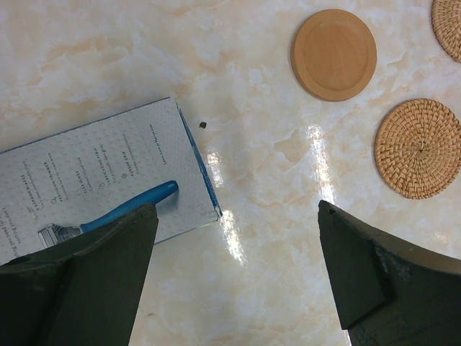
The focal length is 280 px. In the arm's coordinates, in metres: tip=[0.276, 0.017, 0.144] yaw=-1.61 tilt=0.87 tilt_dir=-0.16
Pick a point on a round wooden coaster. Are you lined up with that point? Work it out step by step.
Round wooden coaster: at (333, 53)
Where the gripper would land if lowered straight down: (219, 192)
Error right in the picture ≈ 0.115 m
Error up in the picture ≈ 0.138 m
Picture right, in the arm's axes = (cos(yaw), sin(yaw)) = (cos(-1.61), sin(-1.61)) = (-0.039, -0.999)
Picture up, in the arm's axes = (-sin(yaw), cos(yaw)) = (0.999, -0.039)
Move = error right * picture right + error up * picture up = 0.115 * (-0.039, -0.999) + 0.138 * (0.999, -0.039) = (0.133, -0.120) m
Target = tip + move = (0.276, 0.017) + (0.133, -0.120) = (0.409, -0.103) m
Length of the move = sqrt(0.133^2 + (-0.120)^2) = 0.179 m
Lined up (within 0.02 m)? 0.179 >= 0.02, so no
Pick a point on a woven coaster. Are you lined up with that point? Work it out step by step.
Woven coaster: at (418, 138)
Where the gripper would land if lowered straight down: (219, 192)
Error right in the picture ≈ 0.215 m
Error up in the picture ≈ 0.054 m
Picture right, in the arm's axes = (cos(yaw), sin(yaw)) = (cos(-1.61), sin(-1.61)) = (-0.039, -0.999)
Picture up, in the arm's axes = (-sin(yaw), cos(yaw)) = (0.999, -0.039)
Move = error right * picture right + error up * picture up = 0.215 * (-0.039, -0.999) + 0.054 * (0.999, -0.039) = (0.046, -0.217) m
Target = tip + move = (0.276, 0.017) + (0.046, -0.217) = (0.322, -0.200) m
Length of the move = sqrt(0.046^2 + (-0.217)^2) = 0.222 m
Lined up (within 0.02 m)? 0.222 >= 0.02, so no
